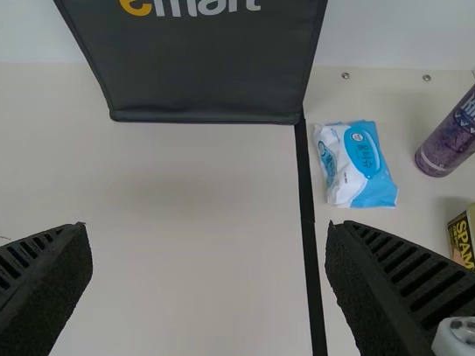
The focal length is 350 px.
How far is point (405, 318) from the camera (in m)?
0.071
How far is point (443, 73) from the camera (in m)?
0.594
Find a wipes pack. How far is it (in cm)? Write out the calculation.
Location: (356, 172)
Opposite edges: (347, 125), (364, 208)
Size in the image = √((364 − 347)² + (208 − 125)²) = 85 px
Physical size ≈ 11.7 cm
Depth = focal length × physical size / size in the image = 350 × 11.7 / 85 = 48.2 cm
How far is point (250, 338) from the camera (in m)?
0.406
